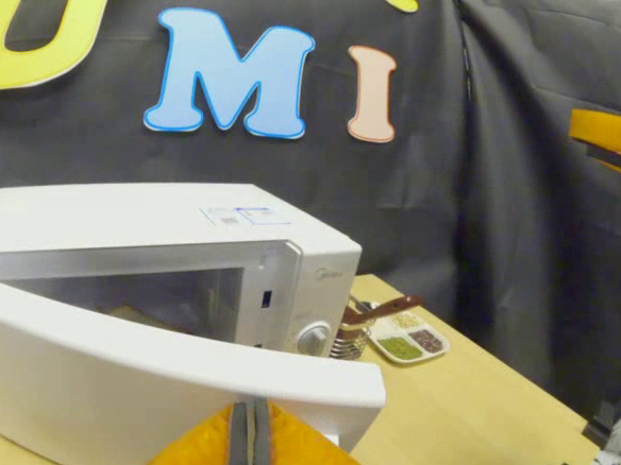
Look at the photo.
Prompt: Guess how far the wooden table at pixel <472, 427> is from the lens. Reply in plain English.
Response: The z-distance from the camera to the wooden table at pixel <472, 427> is 39.7cm.

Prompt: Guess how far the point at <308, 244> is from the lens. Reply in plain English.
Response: The z-distance from the camera to the point at <308, 244> is 32.8cm.

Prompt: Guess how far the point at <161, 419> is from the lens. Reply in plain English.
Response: The z-distance from the camera to the point at <161, 419> is 13.5cm.

